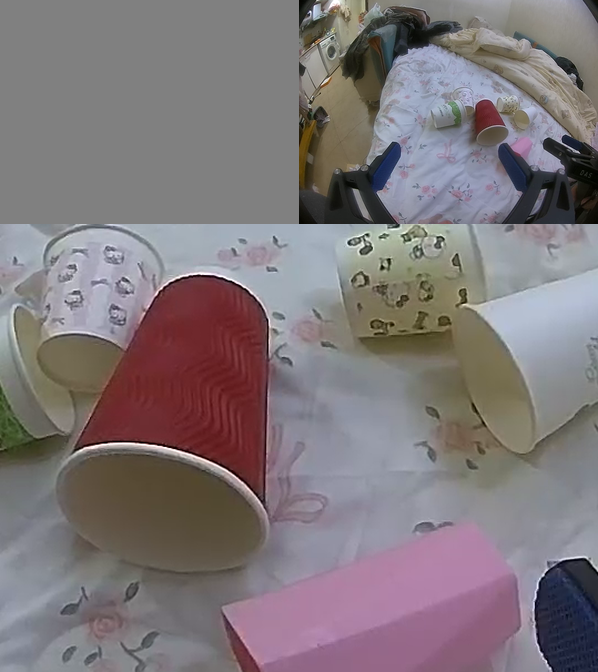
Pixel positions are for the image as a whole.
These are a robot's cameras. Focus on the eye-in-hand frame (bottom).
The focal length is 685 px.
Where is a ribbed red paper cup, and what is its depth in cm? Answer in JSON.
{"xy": [172, 413], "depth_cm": 25.5}
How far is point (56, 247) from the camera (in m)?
0.364
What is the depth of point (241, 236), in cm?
43.1
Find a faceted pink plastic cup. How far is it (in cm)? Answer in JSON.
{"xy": [372, 662], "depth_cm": 20.2}
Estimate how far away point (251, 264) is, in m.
0.411
